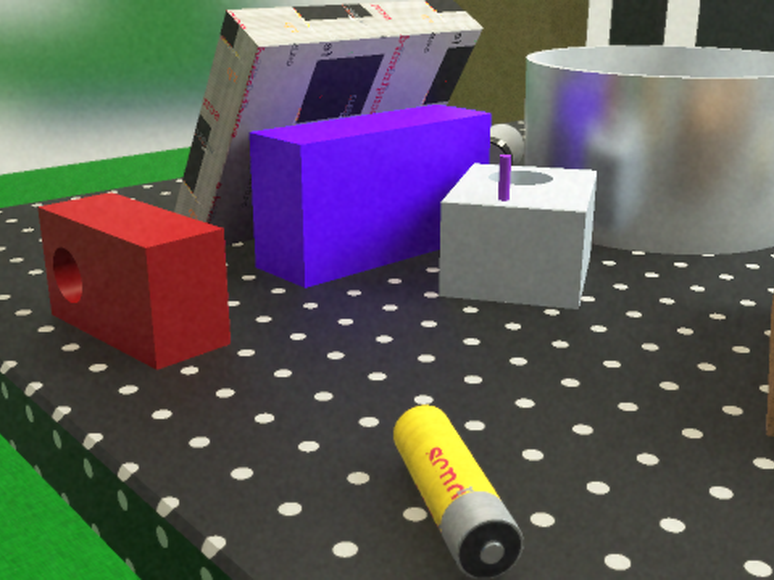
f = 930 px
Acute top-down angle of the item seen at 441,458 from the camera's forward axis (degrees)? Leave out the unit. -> 14
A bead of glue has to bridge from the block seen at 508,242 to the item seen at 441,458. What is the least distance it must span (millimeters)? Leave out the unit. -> 110
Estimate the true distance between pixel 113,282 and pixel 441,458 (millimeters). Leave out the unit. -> 131
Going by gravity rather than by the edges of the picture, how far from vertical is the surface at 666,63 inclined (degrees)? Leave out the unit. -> 1
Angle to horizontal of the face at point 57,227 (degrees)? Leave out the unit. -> 90
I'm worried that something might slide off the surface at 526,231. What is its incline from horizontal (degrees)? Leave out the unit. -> 90
